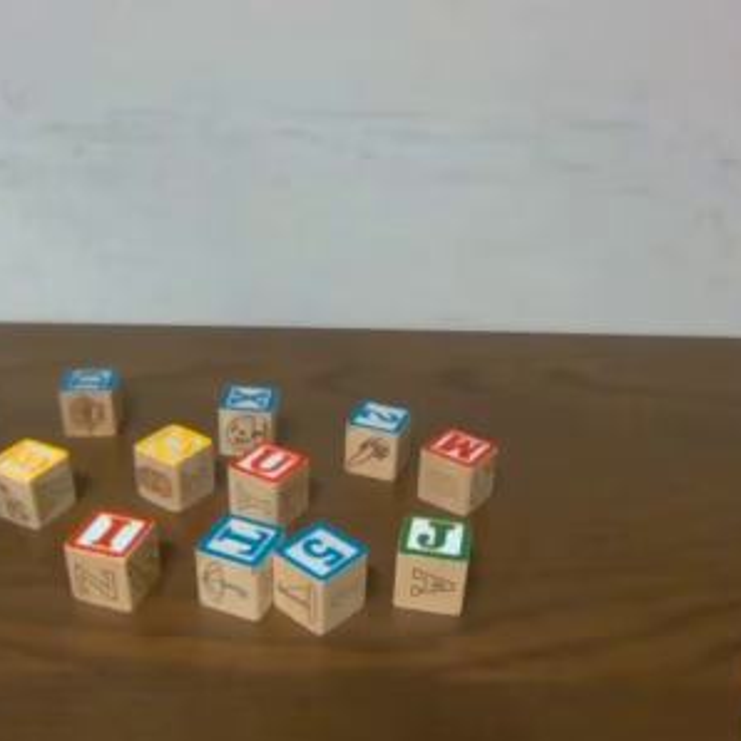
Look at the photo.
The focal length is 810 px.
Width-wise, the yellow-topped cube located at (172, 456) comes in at 3.9cm.
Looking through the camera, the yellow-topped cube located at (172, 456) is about 40.0cm away.
